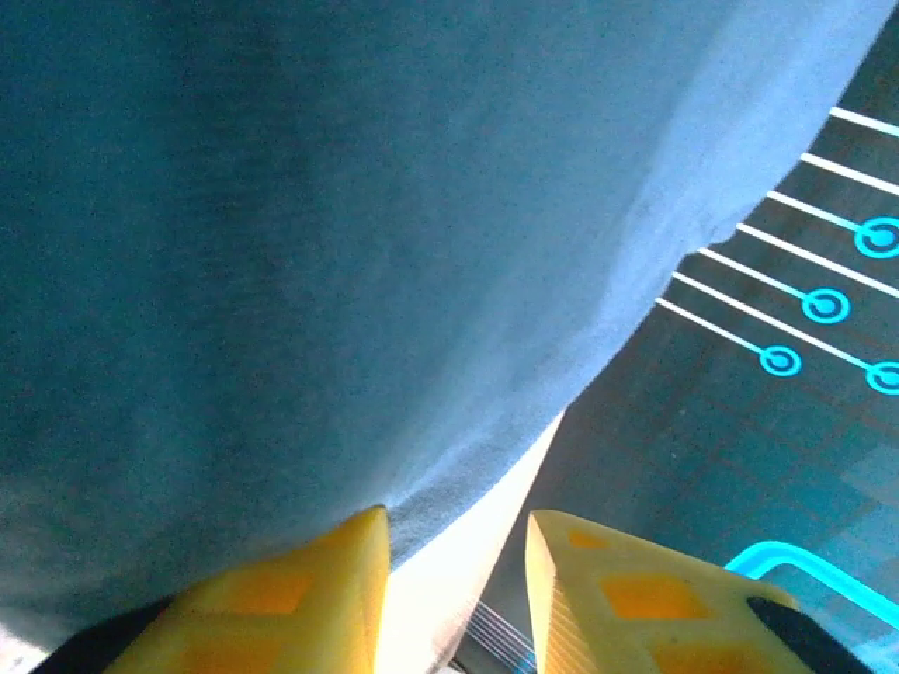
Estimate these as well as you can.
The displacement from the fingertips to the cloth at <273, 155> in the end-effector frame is 0.018 m to the left, 0.065 m up and 0.014 m back.
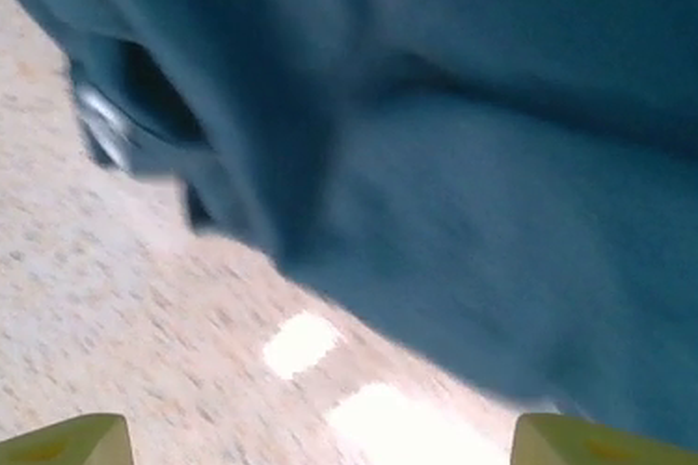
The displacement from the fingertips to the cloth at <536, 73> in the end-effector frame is 0.048 m to the right, 0.022 m up and 0.087 m forward.
